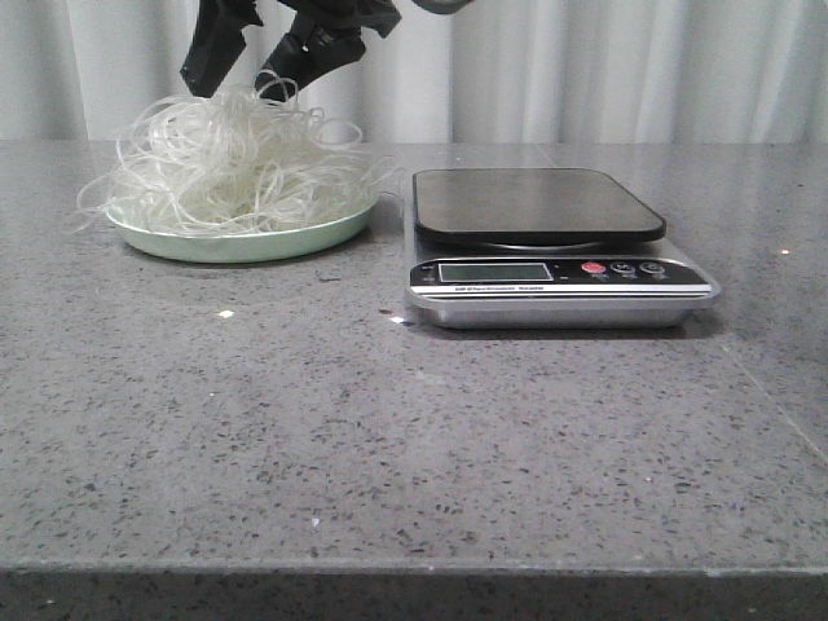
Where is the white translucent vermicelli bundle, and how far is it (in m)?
(228, 161), 0.773 m
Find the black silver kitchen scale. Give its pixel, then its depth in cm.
(571, 249), 34.2 cm
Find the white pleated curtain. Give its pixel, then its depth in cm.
(73, 71), 82.7 cm
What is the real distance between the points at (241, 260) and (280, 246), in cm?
2.4
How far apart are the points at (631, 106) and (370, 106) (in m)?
0.331
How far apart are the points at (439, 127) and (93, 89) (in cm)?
40.6
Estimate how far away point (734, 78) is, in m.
0.796
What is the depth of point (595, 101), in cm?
80.4
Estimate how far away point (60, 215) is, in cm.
83.0
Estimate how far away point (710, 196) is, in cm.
85.3
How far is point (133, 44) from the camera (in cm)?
73.8
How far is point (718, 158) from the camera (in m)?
0.830
